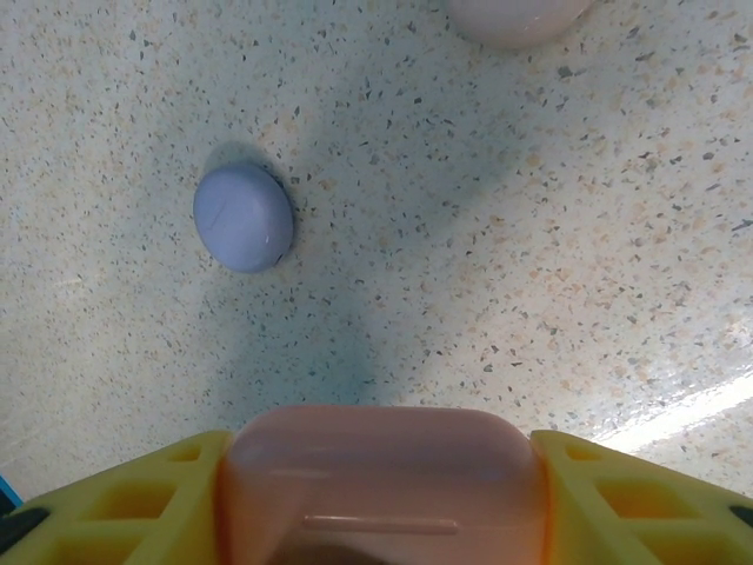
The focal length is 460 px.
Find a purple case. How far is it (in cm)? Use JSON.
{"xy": [244, 217], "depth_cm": 19.3}
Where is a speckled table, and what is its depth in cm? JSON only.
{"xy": [494, 236], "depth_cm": 16.7}
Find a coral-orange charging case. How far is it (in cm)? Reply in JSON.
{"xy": [382, 483], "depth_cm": 7.7}
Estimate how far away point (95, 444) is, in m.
0.40
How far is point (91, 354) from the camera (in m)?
0.34
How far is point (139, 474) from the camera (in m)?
0.07
